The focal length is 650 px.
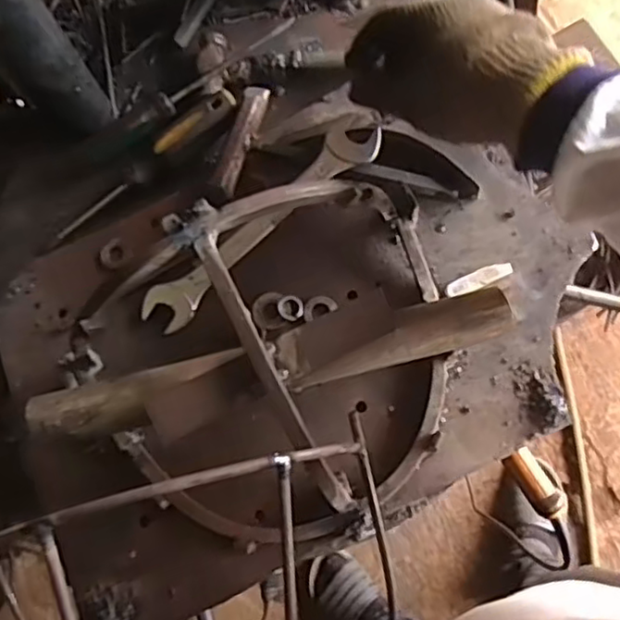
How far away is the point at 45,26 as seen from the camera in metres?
0.43

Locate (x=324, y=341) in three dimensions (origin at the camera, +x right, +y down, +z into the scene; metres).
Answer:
(0.008, 0.018, 0.364)

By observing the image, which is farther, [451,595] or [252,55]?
[451,595]

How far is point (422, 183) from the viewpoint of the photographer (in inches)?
18.83

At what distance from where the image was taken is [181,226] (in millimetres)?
361

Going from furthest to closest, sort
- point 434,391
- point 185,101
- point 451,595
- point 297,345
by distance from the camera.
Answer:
1. point 451,595
2. point 185,101
3. point 434,391
4. point 297,345

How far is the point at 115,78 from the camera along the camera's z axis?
0.55 metres

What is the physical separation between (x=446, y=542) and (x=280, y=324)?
2.820 ft

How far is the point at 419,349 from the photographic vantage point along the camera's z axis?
0.40 m

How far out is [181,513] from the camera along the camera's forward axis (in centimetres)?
43.1

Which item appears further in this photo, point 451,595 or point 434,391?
point 451,595

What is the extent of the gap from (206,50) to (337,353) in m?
0.30

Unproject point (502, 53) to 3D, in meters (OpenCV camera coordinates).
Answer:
(0.108, -0.144, 0.363)

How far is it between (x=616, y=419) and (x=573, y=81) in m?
1.02

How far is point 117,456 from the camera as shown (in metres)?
0.45

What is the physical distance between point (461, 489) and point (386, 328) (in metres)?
0.90

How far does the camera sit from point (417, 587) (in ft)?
3.81

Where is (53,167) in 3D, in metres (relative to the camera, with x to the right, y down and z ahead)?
(-0.217, -0.121, 0.550)

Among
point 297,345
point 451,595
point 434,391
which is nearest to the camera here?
point 297,345

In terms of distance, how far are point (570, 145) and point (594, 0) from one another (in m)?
1.32

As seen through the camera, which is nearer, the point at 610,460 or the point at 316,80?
the point at 316,80

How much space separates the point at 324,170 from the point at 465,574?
3.062 feet

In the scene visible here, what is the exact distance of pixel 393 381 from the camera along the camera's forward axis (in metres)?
0.45
